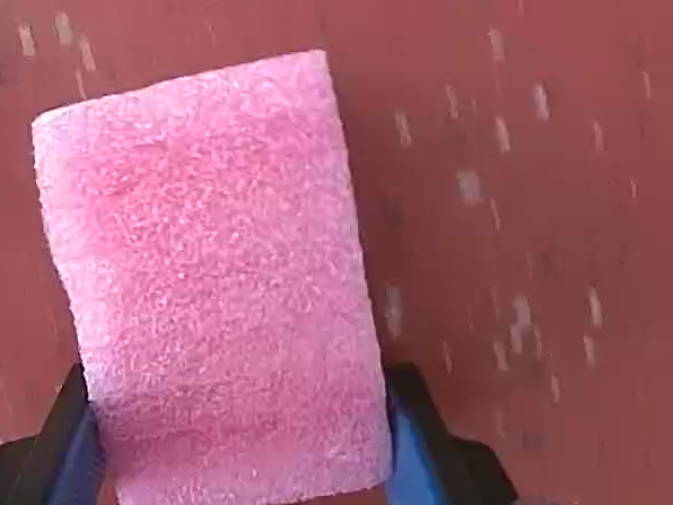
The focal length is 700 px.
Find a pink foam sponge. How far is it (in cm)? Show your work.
Location: (199, 200)
Edges: (73, 315), (362, 266)
Apparent size = √((362 − 73)² + (315 − 266)²) = 293 px
Real size ≈ 4.6 cm
Depth = focal length × real size / apparent size = 700 × 4.6 / 293 = 11.0 cm
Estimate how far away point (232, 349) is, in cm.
10.6
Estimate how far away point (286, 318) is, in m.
0.11
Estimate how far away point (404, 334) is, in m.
0.13
